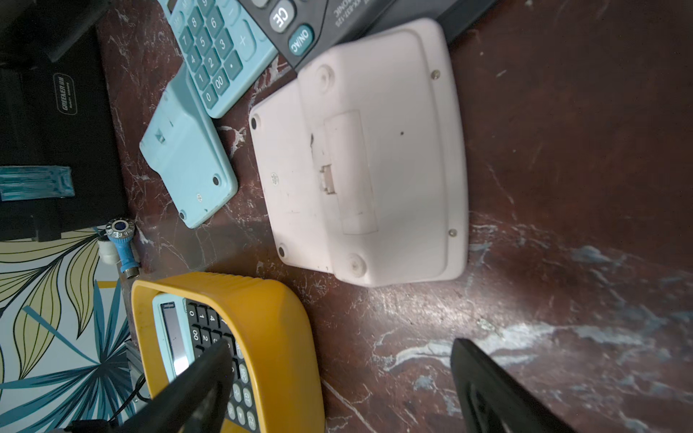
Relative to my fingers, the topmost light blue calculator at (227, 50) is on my left.
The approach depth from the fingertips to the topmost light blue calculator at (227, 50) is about 0.168 m.
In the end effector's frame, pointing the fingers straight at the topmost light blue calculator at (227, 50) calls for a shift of 0.094 m left and 0.110 m up.
